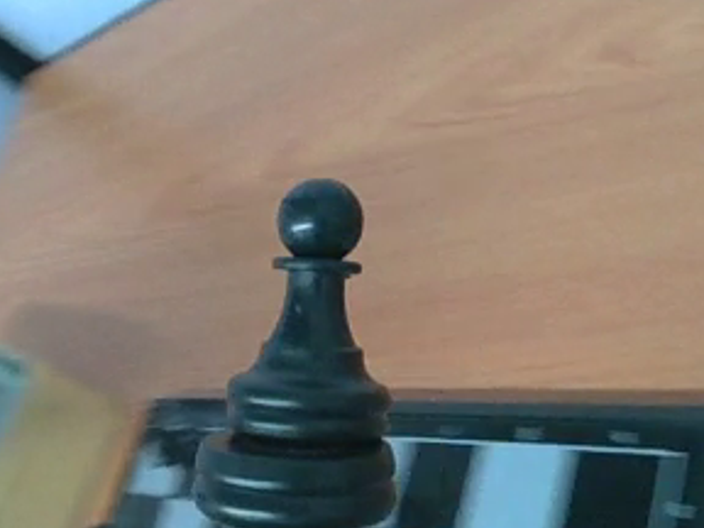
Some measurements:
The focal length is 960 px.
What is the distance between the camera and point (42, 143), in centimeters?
It's 77.0 centimeters away.

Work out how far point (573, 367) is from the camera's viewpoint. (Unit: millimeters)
That's 321 millimeters.

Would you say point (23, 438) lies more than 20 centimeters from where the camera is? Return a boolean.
True

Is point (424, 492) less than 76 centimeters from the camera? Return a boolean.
True

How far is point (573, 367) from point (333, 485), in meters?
I'd say 0.250 meters.

